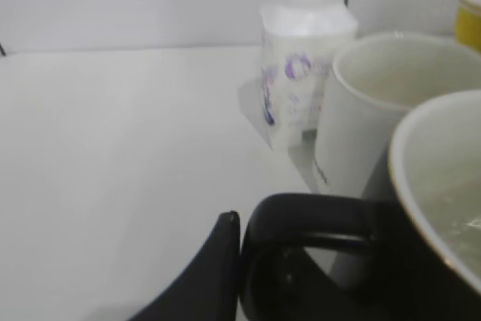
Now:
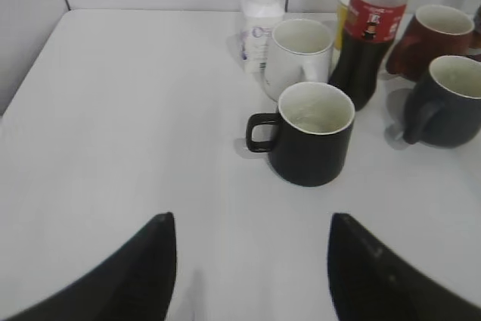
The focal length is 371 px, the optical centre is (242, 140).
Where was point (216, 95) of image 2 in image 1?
[211, 203]
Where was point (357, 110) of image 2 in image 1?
out of view
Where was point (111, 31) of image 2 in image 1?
[50, 83]
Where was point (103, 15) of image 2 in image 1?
[49, 60]
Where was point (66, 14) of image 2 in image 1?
out of view
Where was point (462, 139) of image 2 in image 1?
out of view
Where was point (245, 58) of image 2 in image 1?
[271, 122]
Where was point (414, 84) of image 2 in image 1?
out of view
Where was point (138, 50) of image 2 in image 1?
[82, 113]
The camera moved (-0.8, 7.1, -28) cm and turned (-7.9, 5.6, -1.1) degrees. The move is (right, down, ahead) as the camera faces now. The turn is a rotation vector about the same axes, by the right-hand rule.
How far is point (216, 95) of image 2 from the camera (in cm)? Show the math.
Same point in image 1: (211, 203)
Lens distortion: small
Corrected for the turn = (211, 203) rotated by (7.9, -5.6, 1.1) degrees = (174, 151)
Shift in y = 151 - 95 = 56 px
Pixels from centre = 151 - 140 = 11 px
Depth = (focal length × move down - pixels from centre × move ahead) / shift = (371 × 7.1 - 11 × (-28)) / 56 = (2634.1 - (-308)) / 56 = 2942.1 / 56 = 52.5 cm
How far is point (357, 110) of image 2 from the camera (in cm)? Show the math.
Same point in image 1: out of view, so can't triangulate
Depth by eye ≈ 50.4 cm
